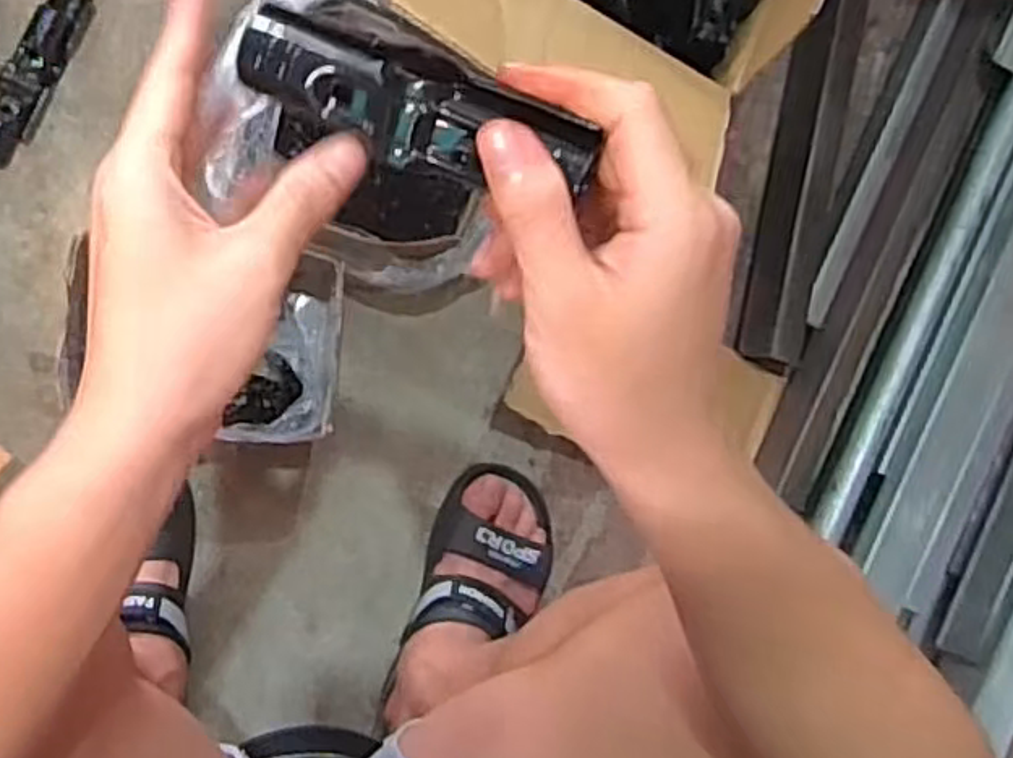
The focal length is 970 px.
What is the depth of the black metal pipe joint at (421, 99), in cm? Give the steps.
Edge pixels: (235, 55), (600, 158)
Real size ≈ 13.1 cm
Apparent size = √((600 - 235)² + (158 - 55)²) = 379 px
Depth = focal length × real size / apparent size = 970 × 13.1 / 379 = 33.5 cm
